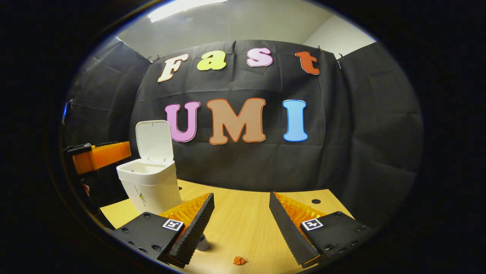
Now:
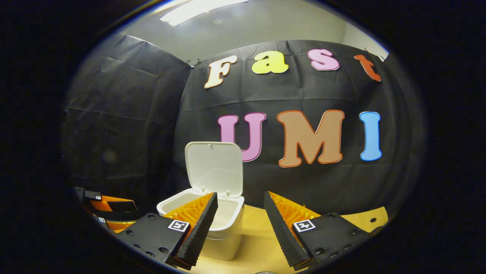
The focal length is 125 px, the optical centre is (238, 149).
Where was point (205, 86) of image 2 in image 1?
[158, 80]
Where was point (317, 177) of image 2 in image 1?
[244, 154]
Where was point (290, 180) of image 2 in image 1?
[219, 156]
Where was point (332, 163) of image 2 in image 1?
[257, 142]
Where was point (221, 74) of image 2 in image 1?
[173, 70]
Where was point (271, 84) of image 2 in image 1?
[209, 79]
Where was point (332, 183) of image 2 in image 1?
[257, 157]
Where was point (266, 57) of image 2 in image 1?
[211, 56]
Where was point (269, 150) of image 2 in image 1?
[203, 131]
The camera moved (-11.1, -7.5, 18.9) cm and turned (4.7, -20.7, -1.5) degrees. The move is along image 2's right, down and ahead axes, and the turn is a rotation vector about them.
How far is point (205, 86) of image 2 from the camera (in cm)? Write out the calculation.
Match in image 1: (158, 80)
Lens distortion: too large to triangulate
Depth by eye ≈ 88.4 cm
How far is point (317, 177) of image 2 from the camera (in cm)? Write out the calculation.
Match in image 1: (244, 154)
Lens distortion: too large to triangulate
Depth by eye ≈ 54.6 cm
